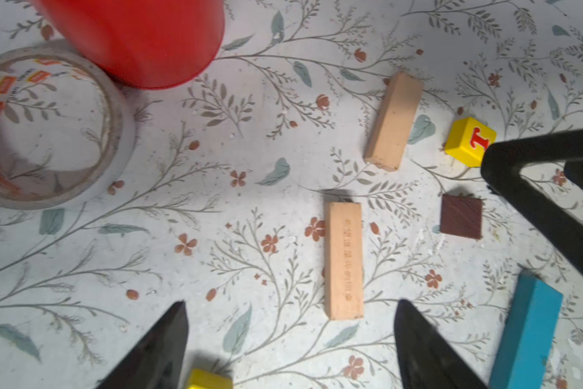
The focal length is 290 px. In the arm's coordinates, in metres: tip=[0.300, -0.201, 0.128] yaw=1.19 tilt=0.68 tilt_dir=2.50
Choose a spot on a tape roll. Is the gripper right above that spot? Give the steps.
Tape roll: at (37, 126)
Spot straight below the gripper: (254, 261)
Error right in the image ≈ -0.144 m
Error up in the image ≈ 0.085 m
Image right, in the arm's axes = (cos(yaw), sin(yaw)) = (cos(1.19), sin(1.19)) = (0.372, 0.928)
Image up, in the arm's axes = (-sin(yaw), cos(yaw)) = (-0.928, 0.372)
Move = error right × image right + error up × image up = -0.144 × (0.372, 0.928) + 0.085 × (-0.928, 0.372) = (-0.132, -0.102) m
Goal = tip + move = (0.300, -0.201) + (-0.132, -0.102) = (0.168, -0.303) m
Distance to move = √((-0.132)² + (-0.102)²) = 0.167 m
Lined up (within 0.02 m)? 0.167 ≥ 0.02, so no
